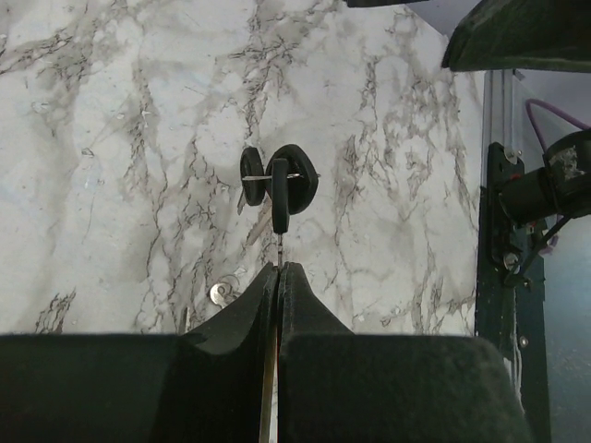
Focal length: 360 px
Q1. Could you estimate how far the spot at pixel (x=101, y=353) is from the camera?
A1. 1.3 in

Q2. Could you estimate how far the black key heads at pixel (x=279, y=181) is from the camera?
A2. 5.1 in

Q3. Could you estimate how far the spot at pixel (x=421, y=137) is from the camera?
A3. 18.4 in

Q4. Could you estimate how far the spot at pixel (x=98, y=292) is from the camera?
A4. 9.5 in

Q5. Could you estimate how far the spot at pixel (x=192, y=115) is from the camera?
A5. 12.5 in

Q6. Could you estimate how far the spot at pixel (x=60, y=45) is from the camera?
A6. 11.1 in

